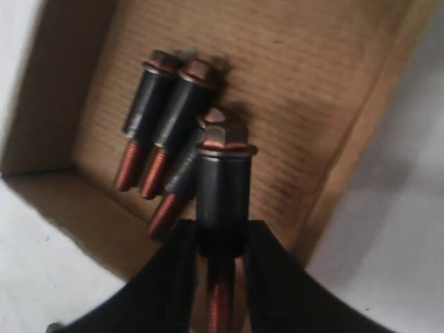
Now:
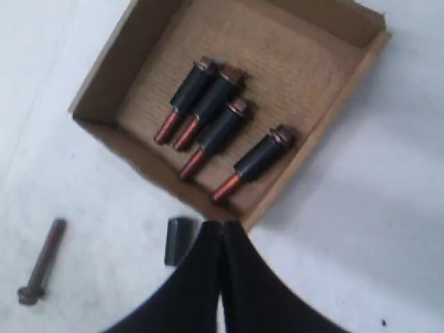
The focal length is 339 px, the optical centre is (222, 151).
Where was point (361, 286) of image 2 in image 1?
out of view
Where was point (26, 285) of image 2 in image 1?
out of view
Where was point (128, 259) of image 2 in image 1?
out of view
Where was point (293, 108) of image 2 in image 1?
[306, 106]
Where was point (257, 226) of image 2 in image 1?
hidden
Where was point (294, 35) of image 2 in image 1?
out of view
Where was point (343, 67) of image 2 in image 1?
[384, 18]
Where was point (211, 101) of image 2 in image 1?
[176, 119]
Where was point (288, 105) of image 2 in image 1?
[297, 102]
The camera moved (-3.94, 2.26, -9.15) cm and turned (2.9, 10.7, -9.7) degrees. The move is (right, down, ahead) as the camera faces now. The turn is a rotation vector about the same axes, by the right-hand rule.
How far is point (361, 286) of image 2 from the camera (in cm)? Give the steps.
Match in image 1: out of view, so can't triangulate
Depth by eye ≈ 22.5 cm
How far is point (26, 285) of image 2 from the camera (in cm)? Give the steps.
Match in image 1: out of view, so can't triangulate
Depth by eye ≈ 29.5 cm
